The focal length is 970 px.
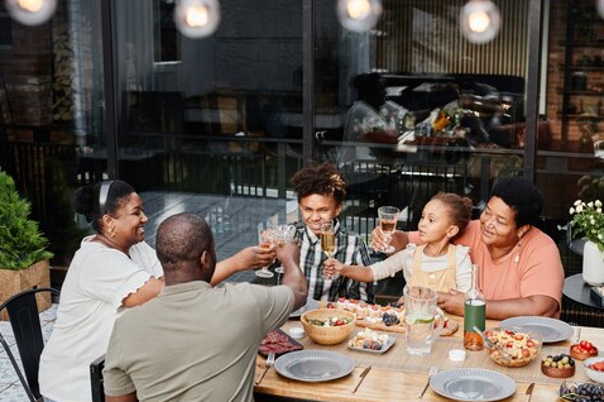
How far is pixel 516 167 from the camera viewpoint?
5473 millimetres

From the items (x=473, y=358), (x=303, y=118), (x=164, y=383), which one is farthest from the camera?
(x=303, y=118)

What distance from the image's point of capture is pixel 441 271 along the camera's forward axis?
3886 mm

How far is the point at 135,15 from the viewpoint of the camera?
610 cm

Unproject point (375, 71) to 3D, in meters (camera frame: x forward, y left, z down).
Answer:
(6.62, -0.50, -0.88)

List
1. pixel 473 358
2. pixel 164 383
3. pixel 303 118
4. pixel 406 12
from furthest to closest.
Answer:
pixel 406 12, pixel 303 118, pixel 473 358, pixel 164 383

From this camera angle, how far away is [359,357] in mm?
3319

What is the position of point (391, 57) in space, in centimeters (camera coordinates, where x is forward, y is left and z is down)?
(670, -62, -99)

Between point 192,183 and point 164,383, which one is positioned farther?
point 192,183

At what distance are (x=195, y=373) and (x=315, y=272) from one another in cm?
145

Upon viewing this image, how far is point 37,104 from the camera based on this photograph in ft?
20.5

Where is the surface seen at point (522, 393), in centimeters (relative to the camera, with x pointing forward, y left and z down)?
(299, -68, 59)

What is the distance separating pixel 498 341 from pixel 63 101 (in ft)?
12.6

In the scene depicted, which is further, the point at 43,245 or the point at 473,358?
the point at 43,245

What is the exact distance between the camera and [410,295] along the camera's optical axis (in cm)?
327

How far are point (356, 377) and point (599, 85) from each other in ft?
17.6

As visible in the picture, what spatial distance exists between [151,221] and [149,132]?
572 mm

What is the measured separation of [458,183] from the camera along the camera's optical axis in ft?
18.6

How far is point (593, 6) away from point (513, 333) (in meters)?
5.33

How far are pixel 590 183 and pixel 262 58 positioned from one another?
2.21 m

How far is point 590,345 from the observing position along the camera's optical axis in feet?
10.8

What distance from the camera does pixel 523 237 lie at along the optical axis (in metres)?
3.83

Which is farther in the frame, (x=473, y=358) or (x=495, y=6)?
(x=495, y=6)
